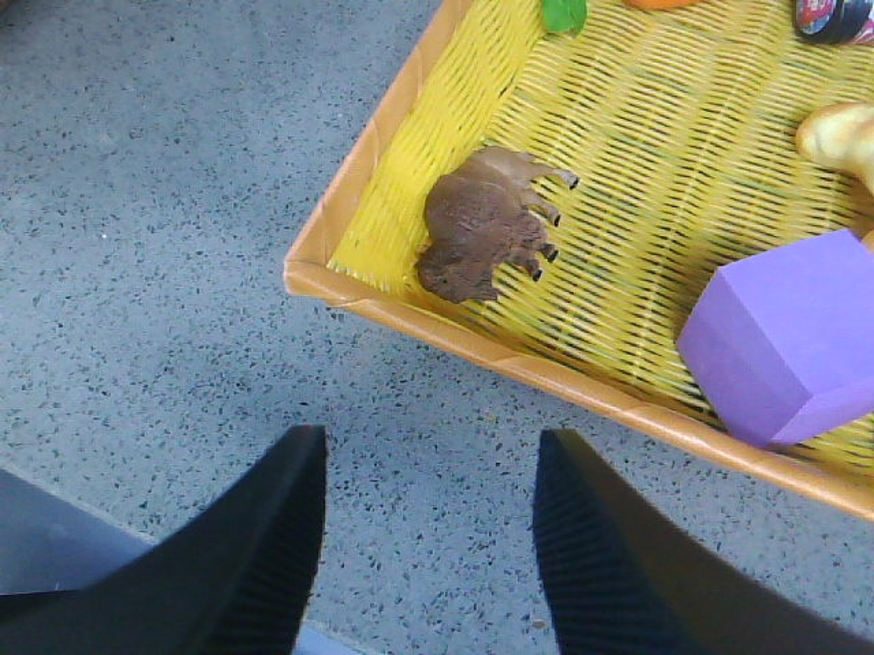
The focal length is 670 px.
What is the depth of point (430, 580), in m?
0.259
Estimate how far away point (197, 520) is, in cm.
8.2
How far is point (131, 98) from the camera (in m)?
0.350
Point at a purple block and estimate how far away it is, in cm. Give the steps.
Location: (774, 340)
Edge pixels: (759, 254), (819, 432)
Apparent size = sqrt((819 - 759)^2 + (432 - 254)^2) = 188 px
Actual size: about 7.4 cm
Depth = focal length * actual size / apparent size = 670 * 7.4 / 188 = 26.4 cm
